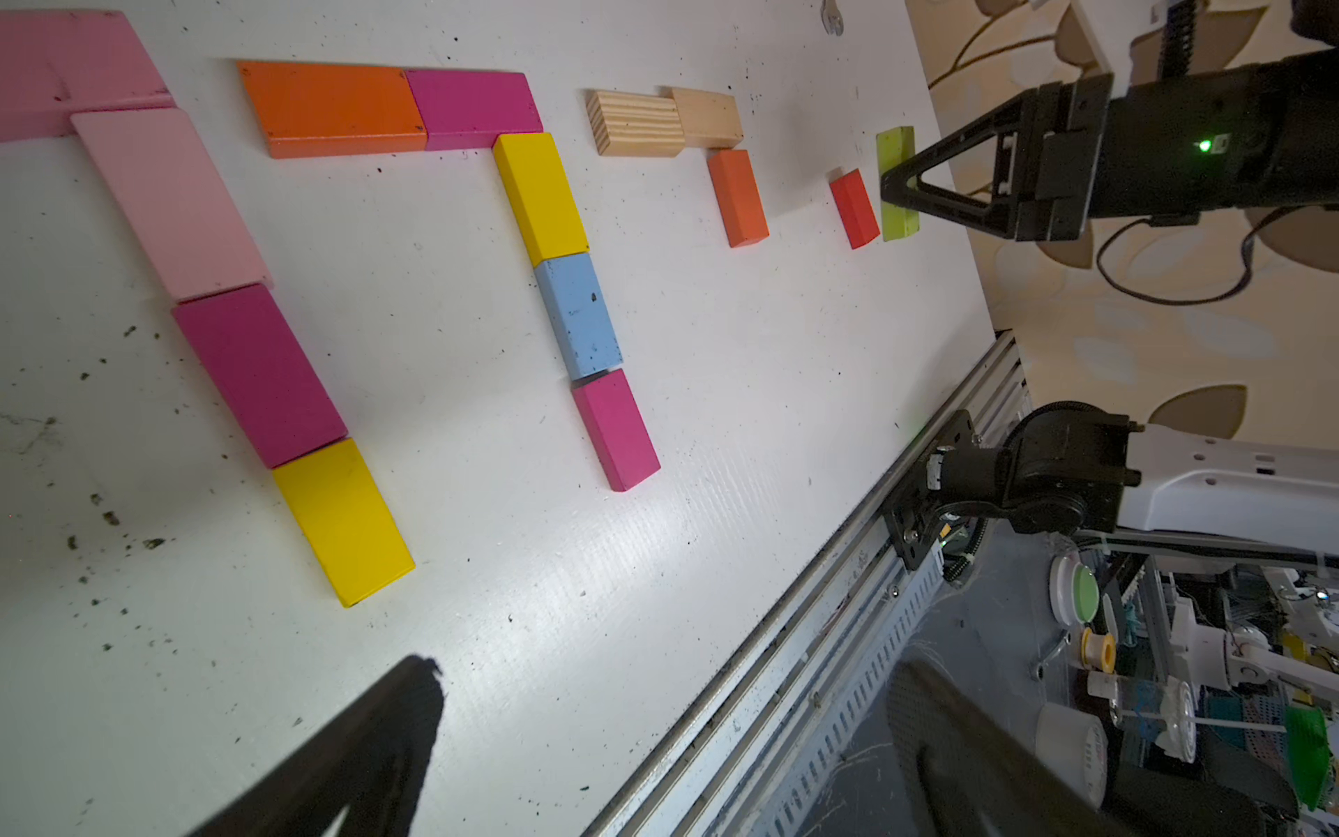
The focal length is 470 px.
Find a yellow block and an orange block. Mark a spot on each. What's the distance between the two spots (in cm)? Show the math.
Yellow block: pixel (328, 486), depth ≈ 18.3 cm
Orange block: pixel (328, 109), depth ≈ 19.3 cm
Offset in the image plane ≈ 14.5 cm
Depth offset = 19.3 − 18.3 = 1.0 cm
Straight-line distance = √(offset in the image plane² + depth offset²) = √(14.5² + 1.0²) = 14.5 cm
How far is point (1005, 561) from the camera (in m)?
0.549
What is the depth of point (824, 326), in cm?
39.6
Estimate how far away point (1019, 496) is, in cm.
38.6
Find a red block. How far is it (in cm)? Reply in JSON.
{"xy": [848, 187], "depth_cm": 41.3}
